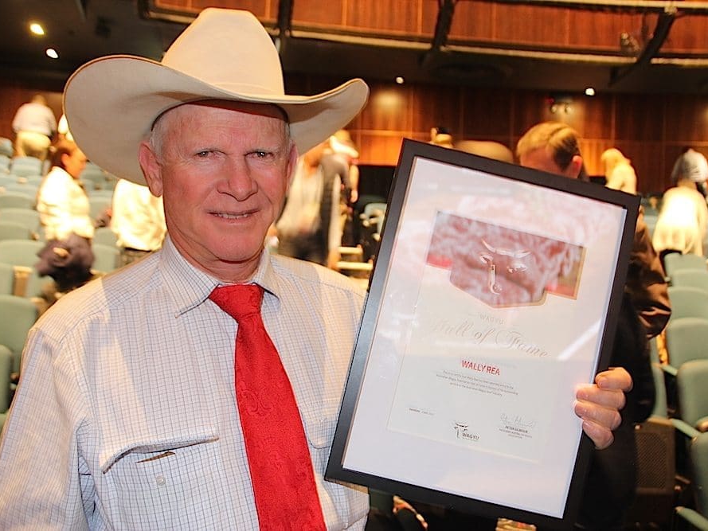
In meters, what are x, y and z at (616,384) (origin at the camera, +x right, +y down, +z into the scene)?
(0.50, 0.23, 1.30)

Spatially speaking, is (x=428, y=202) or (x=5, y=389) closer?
(x=428, y=202)

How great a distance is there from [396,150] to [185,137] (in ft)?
42.2

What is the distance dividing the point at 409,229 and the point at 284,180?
34 cm

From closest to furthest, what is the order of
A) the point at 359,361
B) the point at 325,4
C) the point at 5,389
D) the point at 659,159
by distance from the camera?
the point at 359,361, the point at 5,389, the point at 325,4, the point at 659,159

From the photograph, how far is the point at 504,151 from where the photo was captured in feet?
9.53

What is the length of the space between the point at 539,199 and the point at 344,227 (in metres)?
7.45

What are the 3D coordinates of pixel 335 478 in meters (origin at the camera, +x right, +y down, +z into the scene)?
(-0.03, 0.38, 1.20)

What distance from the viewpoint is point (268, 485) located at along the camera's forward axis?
1270 mm

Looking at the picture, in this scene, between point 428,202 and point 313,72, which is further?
point 313,72

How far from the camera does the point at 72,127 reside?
1571 mm

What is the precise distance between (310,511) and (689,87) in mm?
13745

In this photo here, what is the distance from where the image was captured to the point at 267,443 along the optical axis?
1299mm

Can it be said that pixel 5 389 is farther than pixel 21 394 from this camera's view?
Yes

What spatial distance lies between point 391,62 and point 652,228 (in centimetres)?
523

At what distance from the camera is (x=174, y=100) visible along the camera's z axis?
141cm

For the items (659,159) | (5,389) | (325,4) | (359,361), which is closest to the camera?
(359,361)

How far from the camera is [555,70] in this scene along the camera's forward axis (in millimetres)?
11952

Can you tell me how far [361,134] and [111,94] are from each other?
12822mm

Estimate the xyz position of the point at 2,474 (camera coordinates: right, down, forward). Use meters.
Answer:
(-0.63, 0.37, 1.20)

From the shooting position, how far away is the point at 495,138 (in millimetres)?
14343

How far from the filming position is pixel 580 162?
2833mm

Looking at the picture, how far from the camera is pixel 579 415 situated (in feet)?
4.21
